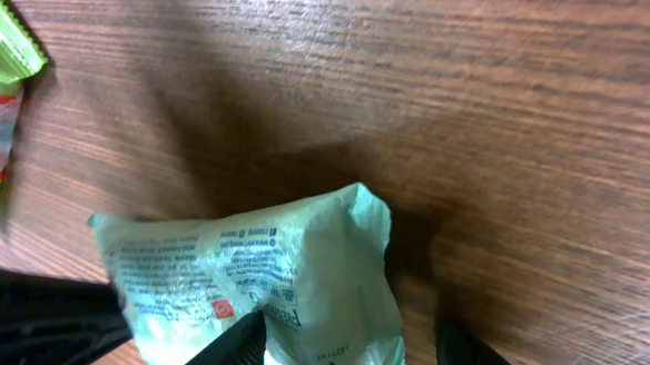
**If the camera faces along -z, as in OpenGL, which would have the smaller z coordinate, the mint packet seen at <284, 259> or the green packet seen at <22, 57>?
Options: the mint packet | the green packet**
the green packet

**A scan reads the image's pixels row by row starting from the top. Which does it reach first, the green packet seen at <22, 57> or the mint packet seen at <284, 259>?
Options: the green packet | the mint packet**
the green packet

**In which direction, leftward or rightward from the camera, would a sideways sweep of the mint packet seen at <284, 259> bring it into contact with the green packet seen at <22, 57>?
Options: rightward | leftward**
leftward

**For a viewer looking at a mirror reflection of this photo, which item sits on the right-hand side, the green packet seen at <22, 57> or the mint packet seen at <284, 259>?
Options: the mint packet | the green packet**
the green packet

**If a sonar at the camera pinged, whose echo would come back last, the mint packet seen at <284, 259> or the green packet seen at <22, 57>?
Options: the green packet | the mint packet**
the green packet

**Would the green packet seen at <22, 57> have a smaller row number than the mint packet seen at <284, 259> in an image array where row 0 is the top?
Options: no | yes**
yes

